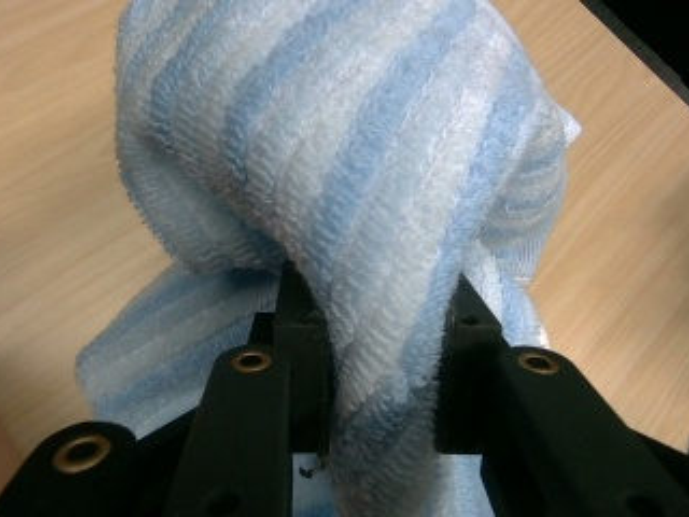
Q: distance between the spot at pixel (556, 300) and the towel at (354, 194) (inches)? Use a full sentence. The spot at pixel (556, 300) and the towel at (354, 194) are 11.1 inches apart.
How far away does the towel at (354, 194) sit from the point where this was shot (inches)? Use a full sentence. The distance between the camera and the towel at (354, 194) comes out to 3.1 inches.
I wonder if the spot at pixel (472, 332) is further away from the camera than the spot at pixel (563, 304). no
